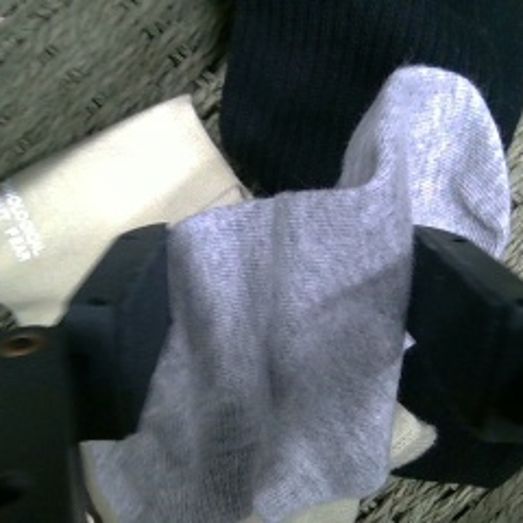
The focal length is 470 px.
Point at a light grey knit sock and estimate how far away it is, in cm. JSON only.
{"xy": [258, 441], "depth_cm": 10.8}
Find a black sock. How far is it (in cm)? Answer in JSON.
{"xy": [319, 49], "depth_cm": 12.3}
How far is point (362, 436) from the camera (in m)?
0.108
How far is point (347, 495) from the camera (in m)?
0.108
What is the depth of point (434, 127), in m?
0.105
